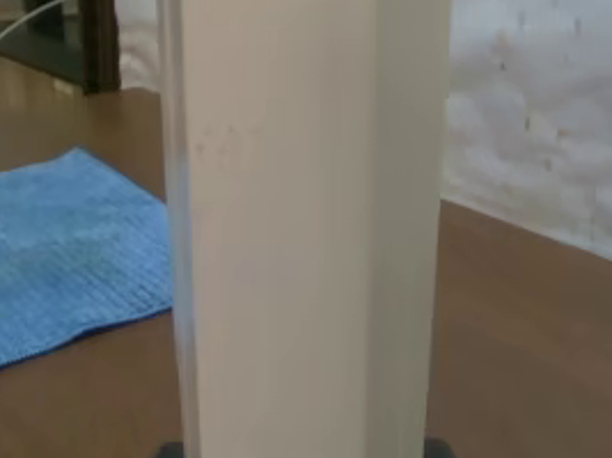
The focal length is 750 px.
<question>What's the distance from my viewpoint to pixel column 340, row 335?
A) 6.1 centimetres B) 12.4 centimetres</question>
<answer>A)</answer>
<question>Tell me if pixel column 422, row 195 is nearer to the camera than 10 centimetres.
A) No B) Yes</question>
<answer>B)</answer>
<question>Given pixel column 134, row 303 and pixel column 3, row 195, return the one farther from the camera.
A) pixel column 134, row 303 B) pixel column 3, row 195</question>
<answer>B)</answer>
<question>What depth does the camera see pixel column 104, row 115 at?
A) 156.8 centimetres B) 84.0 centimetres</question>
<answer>B)</answer>
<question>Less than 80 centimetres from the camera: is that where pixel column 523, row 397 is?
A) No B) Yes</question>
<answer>B)</answer>
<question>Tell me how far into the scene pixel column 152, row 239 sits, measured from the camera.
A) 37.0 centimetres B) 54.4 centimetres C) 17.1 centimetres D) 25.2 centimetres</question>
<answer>B)</answer>
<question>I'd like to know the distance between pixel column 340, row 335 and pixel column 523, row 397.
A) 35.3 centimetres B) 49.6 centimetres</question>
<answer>A)</answer>
